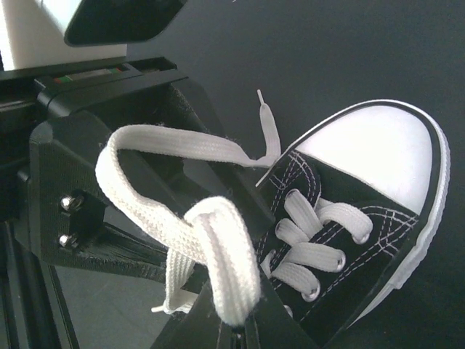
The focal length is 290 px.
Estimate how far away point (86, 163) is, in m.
0.081
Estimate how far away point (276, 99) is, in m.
0.230
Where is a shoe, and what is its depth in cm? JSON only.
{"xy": [354, 193], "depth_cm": 13.1}
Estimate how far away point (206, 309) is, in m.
0.061
